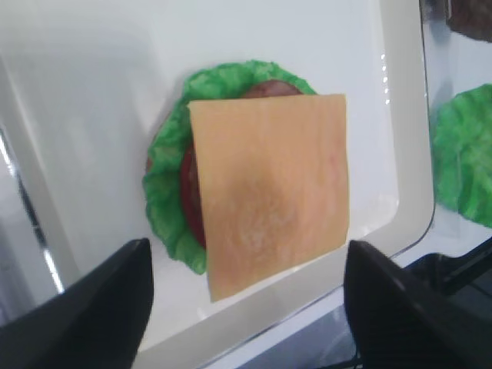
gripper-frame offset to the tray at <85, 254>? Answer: 7.8 centimetres to the left, 3.5 centimetres down, 5.2 centimetres forward
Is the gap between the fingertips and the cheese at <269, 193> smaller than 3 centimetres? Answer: nope
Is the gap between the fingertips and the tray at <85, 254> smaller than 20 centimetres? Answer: yep
